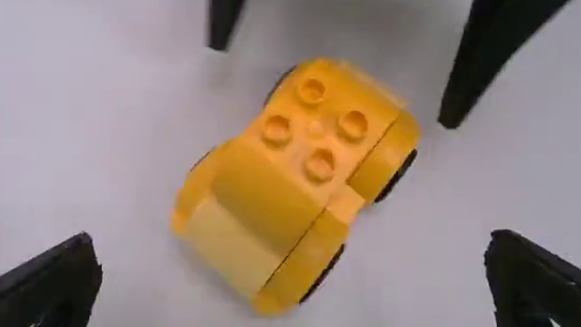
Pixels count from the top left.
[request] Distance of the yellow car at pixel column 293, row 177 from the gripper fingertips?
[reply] 1.0 inches
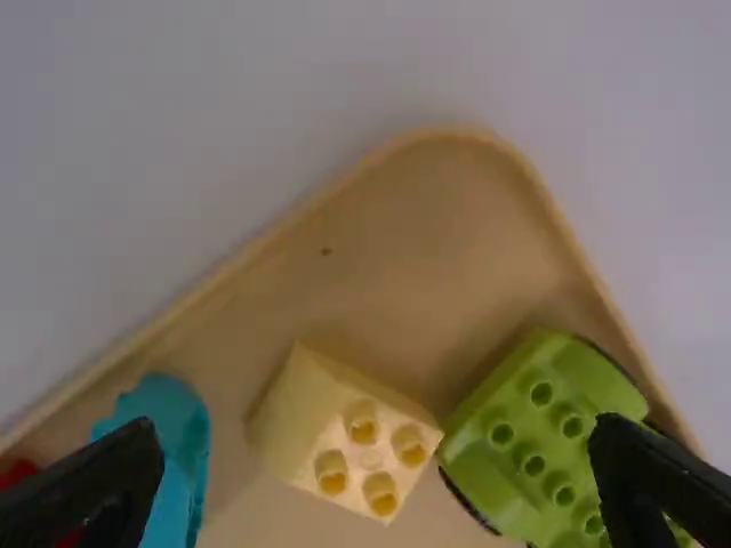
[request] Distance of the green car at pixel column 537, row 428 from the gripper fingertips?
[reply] 2.5 inches
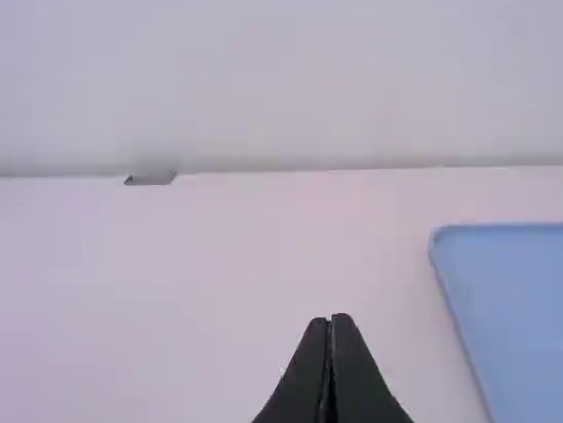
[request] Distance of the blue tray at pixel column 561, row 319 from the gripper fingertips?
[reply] 12.6 inches
